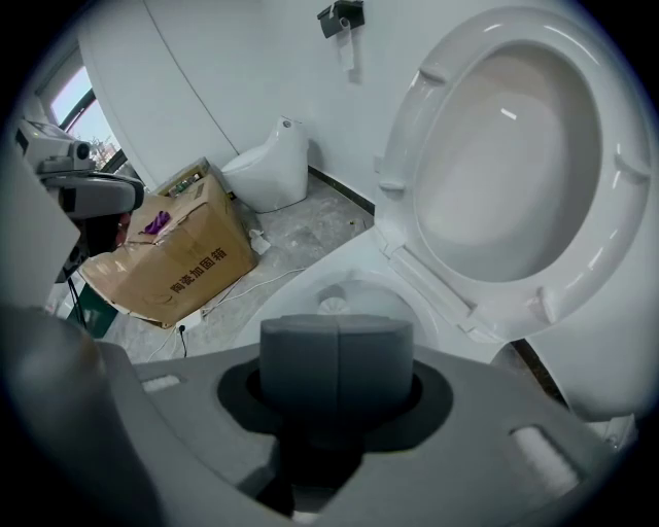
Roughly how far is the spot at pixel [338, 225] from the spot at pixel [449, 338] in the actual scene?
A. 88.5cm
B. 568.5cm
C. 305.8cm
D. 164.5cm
A. 88.5cm

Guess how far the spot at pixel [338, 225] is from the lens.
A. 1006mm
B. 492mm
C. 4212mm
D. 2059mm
A. 1006mm

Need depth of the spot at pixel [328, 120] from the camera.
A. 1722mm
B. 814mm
B. 814mm

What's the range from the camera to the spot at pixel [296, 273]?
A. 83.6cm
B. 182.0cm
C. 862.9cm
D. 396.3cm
A. 83.6cm

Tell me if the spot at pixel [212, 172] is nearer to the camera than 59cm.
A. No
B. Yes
A. No

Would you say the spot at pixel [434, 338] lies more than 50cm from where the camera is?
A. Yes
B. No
B. No

